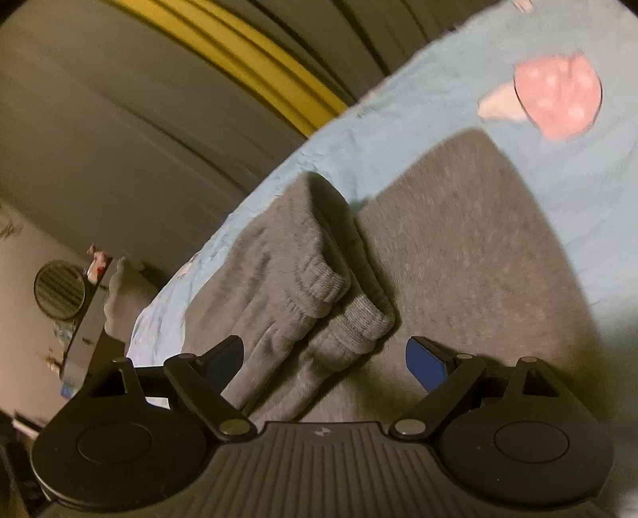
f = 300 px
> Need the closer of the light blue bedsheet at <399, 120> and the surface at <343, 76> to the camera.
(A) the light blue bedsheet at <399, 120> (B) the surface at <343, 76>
(A)
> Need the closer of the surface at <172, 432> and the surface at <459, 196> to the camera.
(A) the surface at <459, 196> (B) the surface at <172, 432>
(B)
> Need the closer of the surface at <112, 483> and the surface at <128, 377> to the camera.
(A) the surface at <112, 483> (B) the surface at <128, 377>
(A)
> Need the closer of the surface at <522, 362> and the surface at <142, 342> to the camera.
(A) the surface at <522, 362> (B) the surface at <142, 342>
(A)
